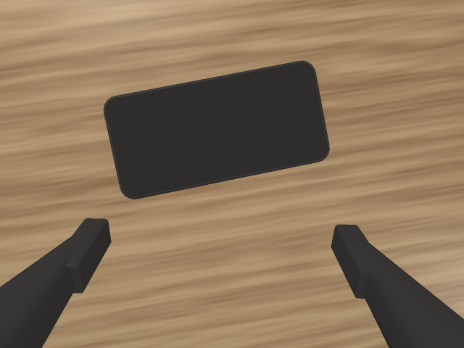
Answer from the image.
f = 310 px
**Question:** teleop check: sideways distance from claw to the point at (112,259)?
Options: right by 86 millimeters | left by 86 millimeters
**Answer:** left by 86 millimeters

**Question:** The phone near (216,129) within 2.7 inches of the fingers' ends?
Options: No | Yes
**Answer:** No

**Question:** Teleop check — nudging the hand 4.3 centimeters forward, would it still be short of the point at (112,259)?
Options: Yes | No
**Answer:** Yes

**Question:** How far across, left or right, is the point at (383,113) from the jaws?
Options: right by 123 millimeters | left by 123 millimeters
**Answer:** right by 123 millimeters

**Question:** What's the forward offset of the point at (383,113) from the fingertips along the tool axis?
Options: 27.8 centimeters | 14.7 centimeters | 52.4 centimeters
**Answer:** 14.7 centimeters

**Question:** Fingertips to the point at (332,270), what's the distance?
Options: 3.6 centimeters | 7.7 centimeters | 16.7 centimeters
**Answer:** 16.7 centimeters

